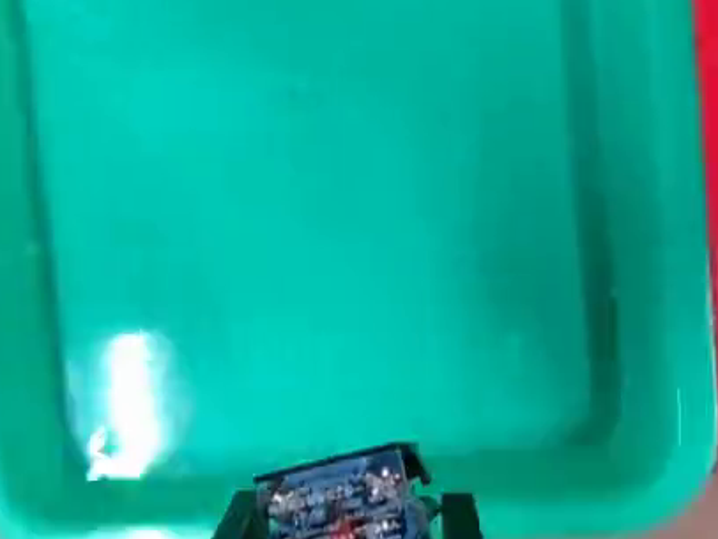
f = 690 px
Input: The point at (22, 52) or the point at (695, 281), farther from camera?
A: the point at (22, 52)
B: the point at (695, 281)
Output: A
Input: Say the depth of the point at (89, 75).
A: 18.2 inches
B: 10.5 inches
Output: B
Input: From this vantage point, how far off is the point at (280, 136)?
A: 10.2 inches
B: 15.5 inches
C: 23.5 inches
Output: A
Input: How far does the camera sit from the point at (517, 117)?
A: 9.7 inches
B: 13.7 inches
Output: A
